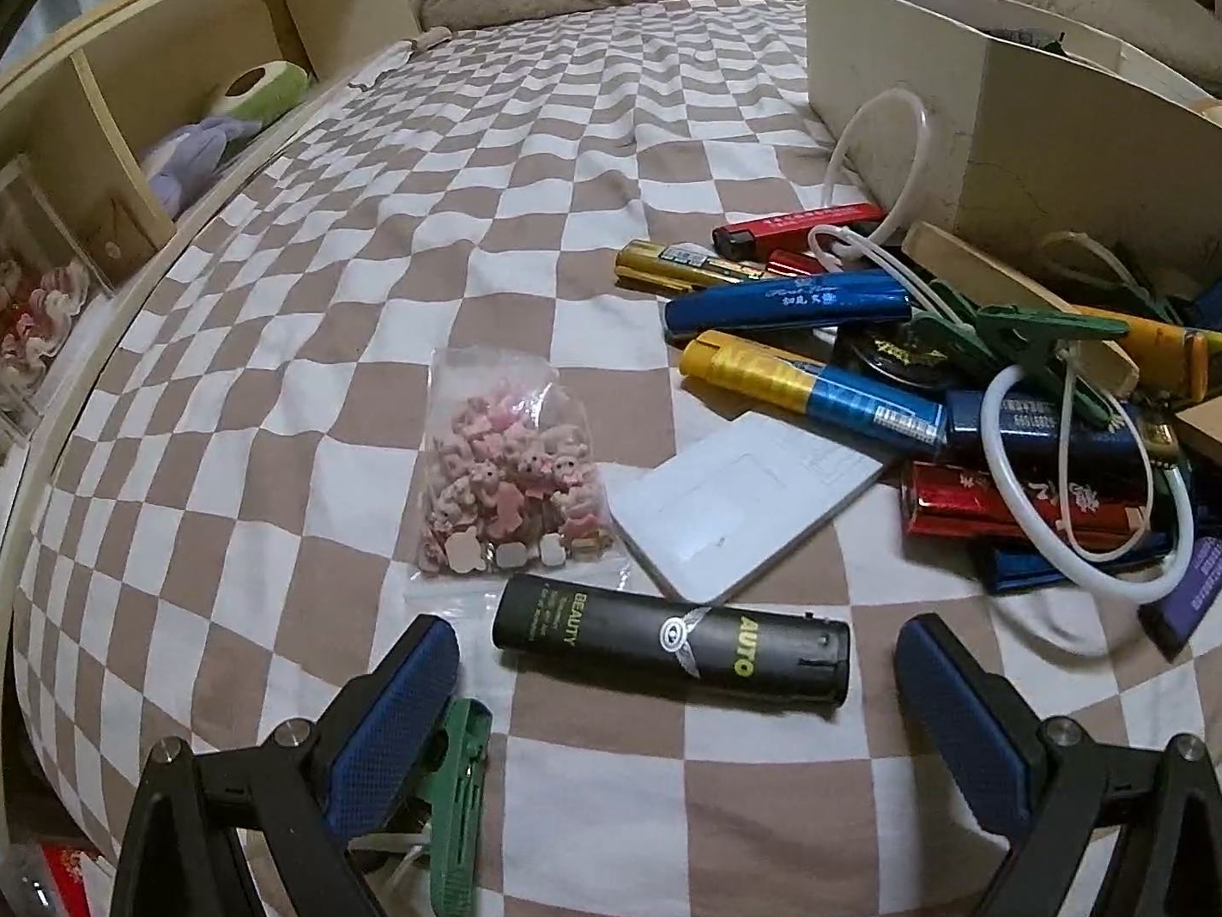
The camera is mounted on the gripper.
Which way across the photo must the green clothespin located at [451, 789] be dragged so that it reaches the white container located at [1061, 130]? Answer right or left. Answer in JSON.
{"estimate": "right"}
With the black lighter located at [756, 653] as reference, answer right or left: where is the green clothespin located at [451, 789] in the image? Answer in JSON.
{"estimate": "left"}
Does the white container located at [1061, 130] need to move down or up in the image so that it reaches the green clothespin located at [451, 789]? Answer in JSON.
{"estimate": "down"}
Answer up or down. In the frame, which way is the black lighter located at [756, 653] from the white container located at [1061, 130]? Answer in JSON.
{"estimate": "down"}
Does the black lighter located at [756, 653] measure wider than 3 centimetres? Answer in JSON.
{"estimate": false}
